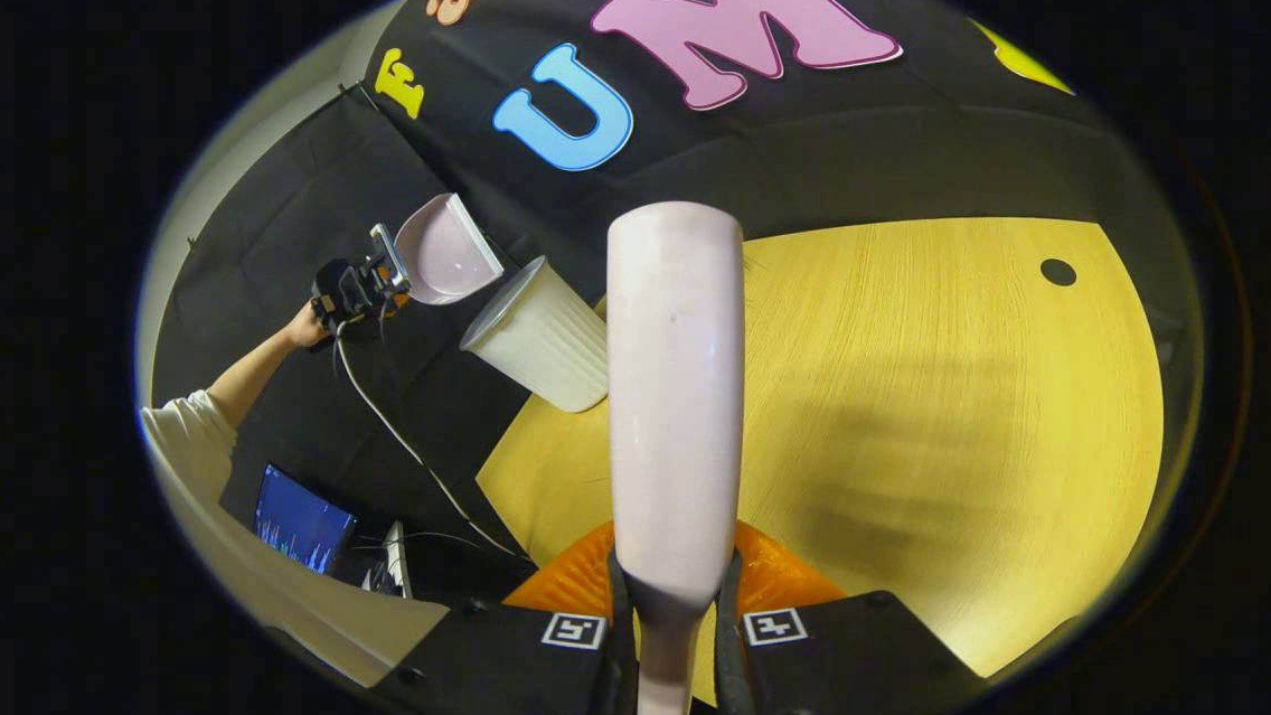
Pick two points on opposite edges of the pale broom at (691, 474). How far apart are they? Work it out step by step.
Physical span ≈ 3.6 cm
Edge pixels: (610, 476), (739, 473)
Apparent span = √((739 − 610)² + (476 − 473)²) = 129 px
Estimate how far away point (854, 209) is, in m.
0.47
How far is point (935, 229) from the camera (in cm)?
36.3
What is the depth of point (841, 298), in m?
0.42
